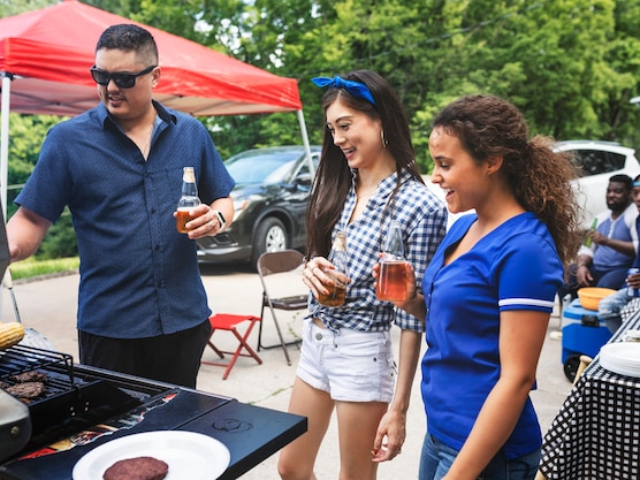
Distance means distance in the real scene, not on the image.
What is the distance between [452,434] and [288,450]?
2.97 feet

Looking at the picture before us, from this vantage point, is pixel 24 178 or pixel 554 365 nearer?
pixel 554 365

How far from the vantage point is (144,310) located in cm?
261

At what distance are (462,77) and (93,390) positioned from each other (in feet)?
54.3

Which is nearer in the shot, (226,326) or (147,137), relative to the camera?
(147,137)

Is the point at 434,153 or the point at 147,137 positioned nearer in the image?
the point at 434,153

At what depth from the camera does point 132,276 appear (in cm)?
261

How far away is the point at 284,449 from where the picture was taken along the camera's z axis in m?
2.54

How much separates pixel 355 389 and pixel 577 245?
0.94m

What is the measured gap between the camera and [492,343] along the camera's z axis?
5.57 feet

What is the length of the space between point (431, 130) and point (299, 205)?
868 centimetres

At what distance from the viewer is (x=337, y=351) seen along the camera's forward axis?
7.62 ft

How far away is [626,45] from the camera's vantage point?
1817 cm

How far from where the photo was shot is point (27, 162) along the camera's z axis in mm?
18513

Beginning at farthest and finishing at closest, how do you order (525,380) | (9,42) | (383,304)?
1. (9,42)
2. (383,304)
3. (525,380)

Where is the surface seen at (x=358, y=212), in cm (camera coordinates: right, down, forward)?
(15, -11, 247)

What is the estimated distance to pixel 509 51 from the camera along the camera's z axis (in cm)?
1727

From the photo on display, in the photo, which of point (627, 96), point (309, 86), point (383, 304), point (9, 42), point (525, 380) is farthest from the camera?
point (627, 96)

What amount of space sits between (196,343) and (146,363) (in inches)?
8.8

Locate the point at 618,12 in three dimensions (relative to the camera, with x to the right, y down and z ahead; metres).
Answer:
(9.40, -7.17, 19.17)

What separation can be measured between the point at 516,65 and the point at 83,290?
1576cm

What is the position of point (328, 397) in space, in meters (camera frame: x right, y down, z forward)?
(0.03, 0.62, 2.43)

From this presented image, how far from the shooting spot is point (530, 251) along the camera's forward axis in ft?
5.31
